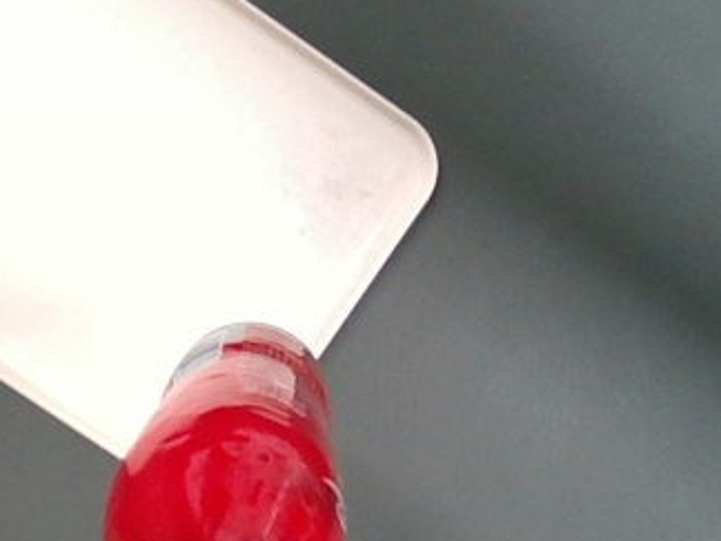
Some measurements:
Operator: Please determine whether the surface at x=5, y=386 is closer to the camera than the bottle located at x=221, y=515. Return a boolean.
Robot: False
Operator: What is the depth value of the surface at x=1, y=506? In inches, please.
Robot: 19.5 inches
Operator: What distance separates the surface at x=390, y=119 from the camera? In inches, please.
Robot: 20.7 inches
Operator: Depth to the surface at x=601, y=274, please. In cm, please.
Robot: 55.0 centimetres
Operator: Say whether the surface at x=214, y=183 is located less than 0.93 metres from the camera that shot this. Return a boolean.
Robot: True
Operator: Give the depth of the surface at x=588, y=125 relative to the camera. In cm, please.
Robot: 54.6 centimetres
